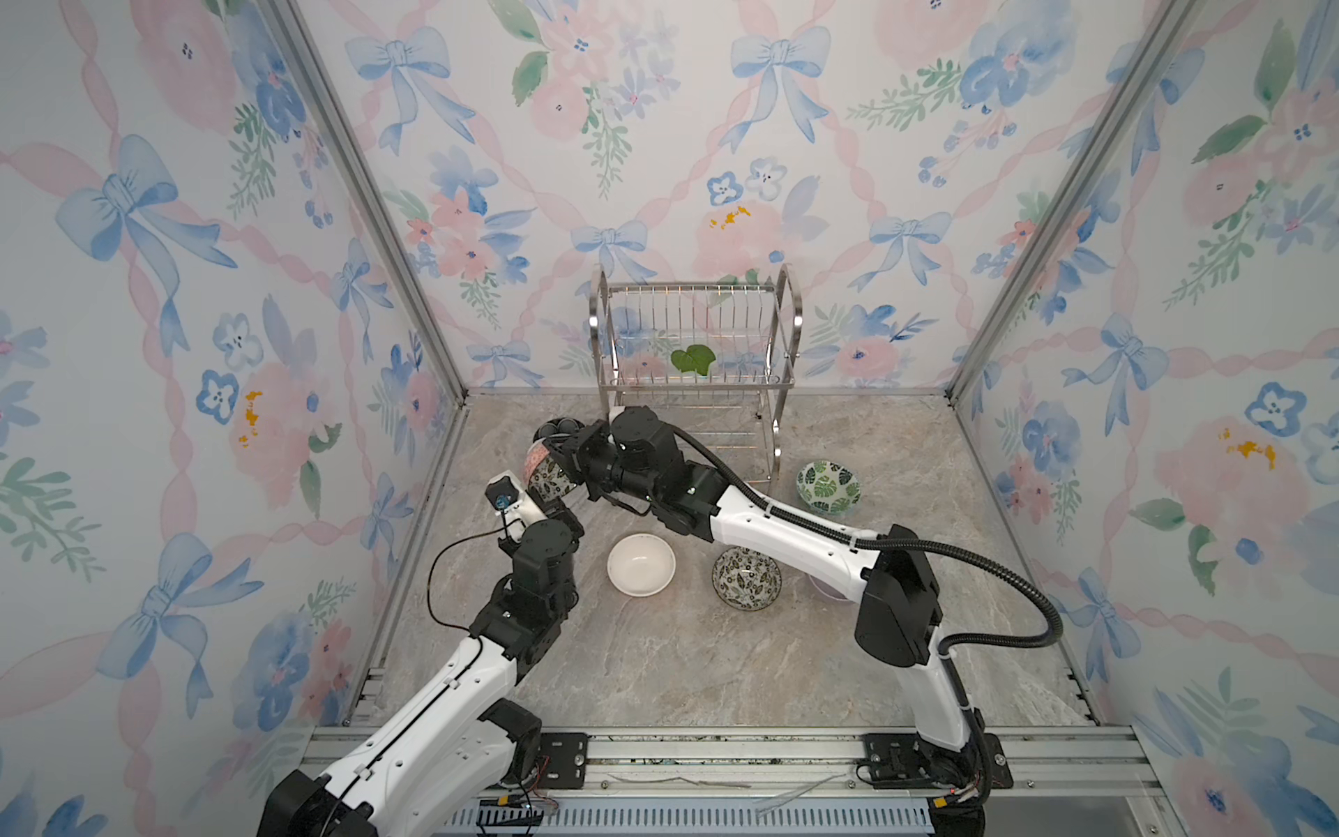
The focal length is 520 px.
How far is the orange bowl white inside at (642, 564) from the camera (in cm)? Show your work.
Actual size ≈ 12.1 cm
Opposite edges: (617, 540), (666, 589)
Size in the image = sqrt((666 - 617)^2 + (589 - 540)^2) = 69 px
Distance from the camera = focal length * actual size / size in the image = 520 * 12.1 / 69 = 91.2 cm
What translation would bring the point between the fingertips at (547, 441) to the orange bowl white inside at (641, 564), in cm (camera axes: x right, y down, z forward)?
12.4, 21.9, 17.7
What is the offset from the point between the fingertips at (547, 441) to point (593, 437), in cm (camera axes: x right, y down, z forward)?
7.8, -0.4, -7.6
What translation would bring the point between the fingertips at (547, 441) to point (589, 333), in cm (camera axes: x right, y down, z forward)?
5.4, -16.4, 4.2
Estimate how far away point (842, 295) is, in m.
1.072
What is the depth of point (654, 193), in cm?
92.1
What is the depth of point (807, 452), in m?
1.117
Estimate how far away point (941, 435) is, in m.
1.153
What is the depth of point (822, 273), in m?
1.042
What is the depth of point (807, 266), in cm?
101.7
